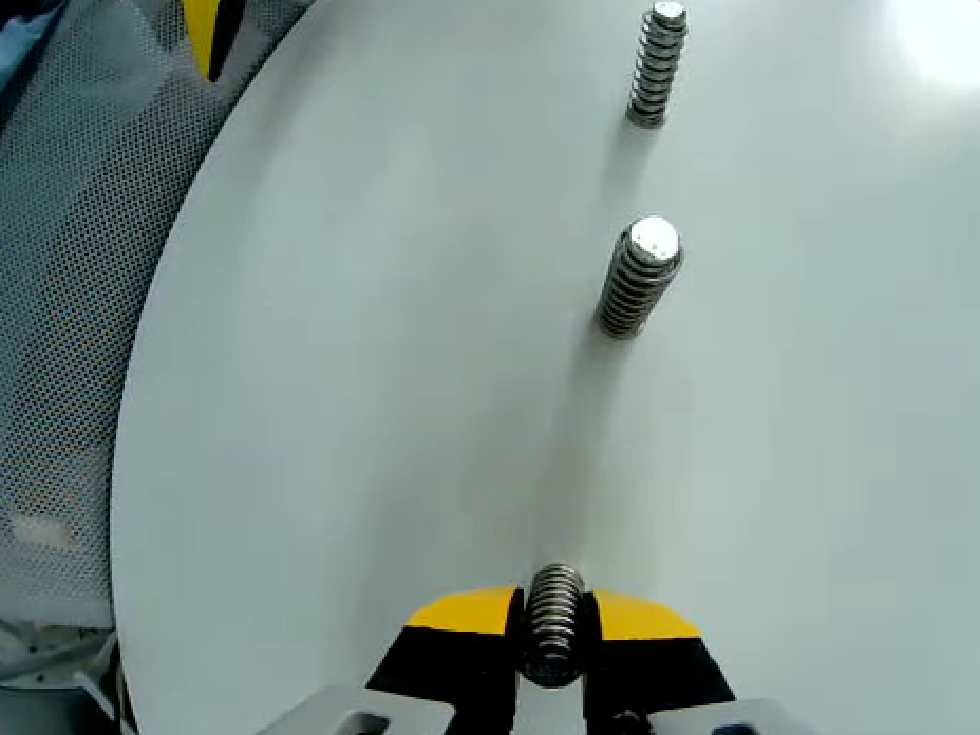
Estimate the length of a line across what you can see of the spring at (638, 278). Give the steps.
Physical span ~ 1.4 cm
Edge pixels: (612, 261), (661, 293)
Apparent span = sqrt((661 - 612)**2 + (293 - 261)**2) = 59 px
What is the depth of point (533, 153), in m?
0.16
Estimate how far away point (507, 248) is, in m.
0.16
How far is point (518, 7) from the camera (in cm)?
18.2
